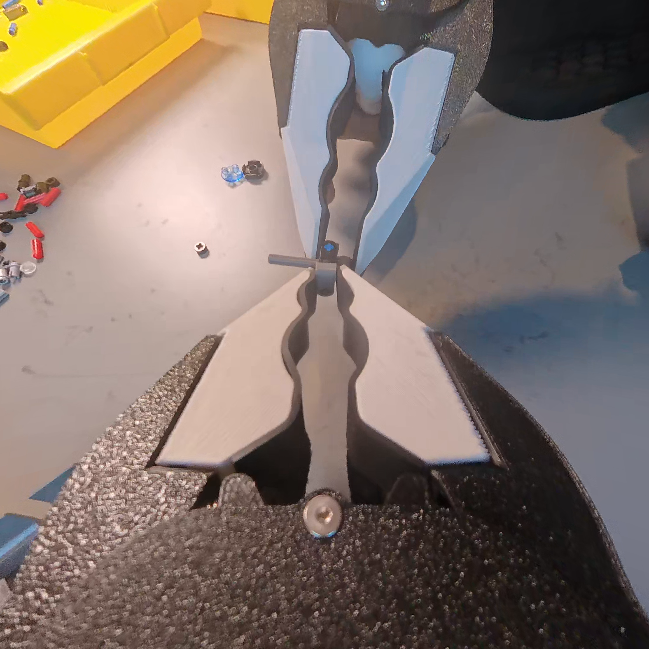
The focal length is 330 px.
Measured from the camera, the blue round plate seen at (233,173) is 23.6 cm away.
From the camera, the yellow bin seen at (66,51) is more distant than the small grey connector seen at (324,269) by 8.9 cm.
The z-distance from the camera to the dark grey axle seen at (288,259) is 15.1 cm.
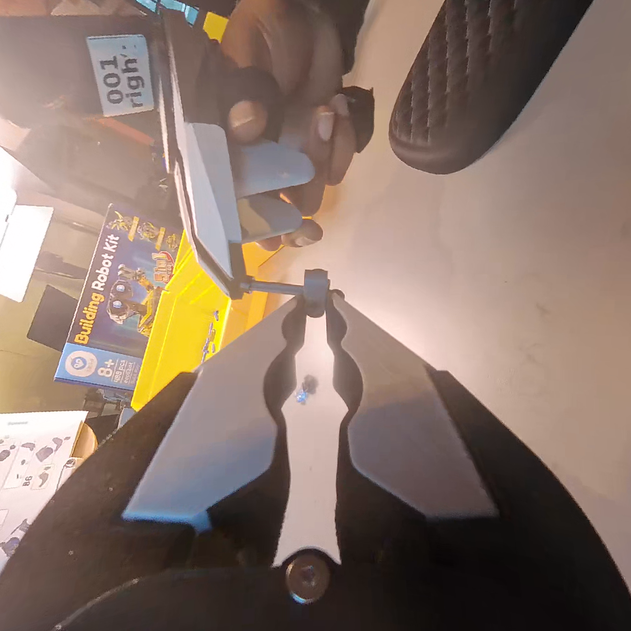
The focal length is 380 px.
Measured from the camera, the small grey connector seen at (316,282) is 12.8 cm away.
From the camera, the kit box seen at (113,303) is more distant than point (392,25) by 26.9 cm.
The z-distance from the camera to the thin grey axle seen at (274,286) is 15.1 cm.
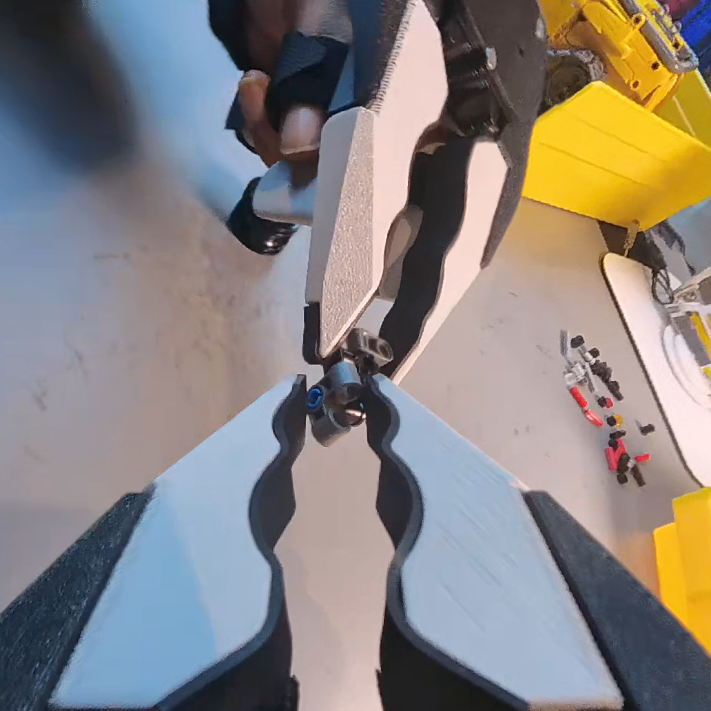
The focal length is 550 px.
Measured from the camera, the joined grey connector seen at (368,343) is 16.3 cm away.
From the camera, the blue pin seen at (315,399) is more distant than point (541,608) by 7.1 cm.
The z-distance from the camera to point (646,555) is 35.5 cm.
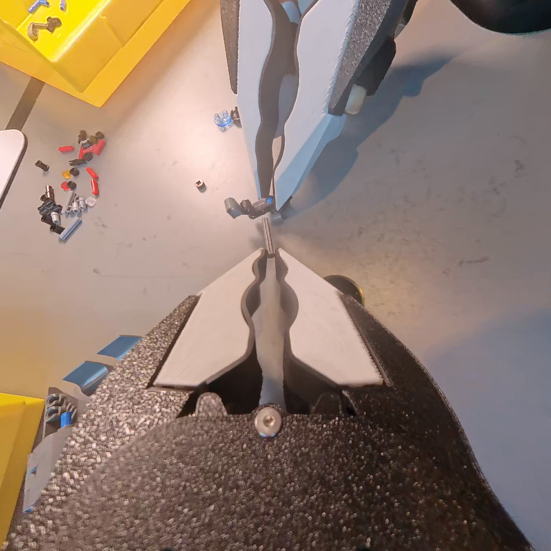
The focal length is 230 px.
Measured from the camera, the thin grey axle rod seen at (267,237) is 15.8 cm away.
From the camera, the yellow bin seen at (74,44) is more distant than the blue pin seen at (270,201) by 3.8 cm.
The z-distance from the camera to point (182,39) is 25.4 cm.
